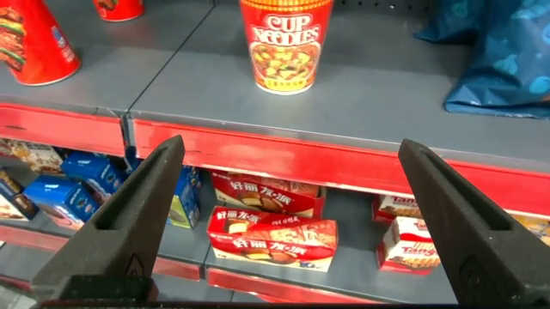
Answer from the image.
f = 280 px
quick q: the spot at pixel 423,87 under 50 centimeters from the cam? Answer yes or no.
yes
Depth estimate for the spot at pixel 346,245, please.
62.0 centimeters
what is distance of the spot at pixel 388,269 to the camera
58.0 centimeters
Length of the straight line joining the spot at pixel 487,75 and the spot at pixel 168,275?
74.1 centimeters
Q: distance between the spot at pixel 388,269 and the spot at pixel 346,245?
9.3 centimeters
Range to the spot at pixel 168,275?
69.9 centimeters
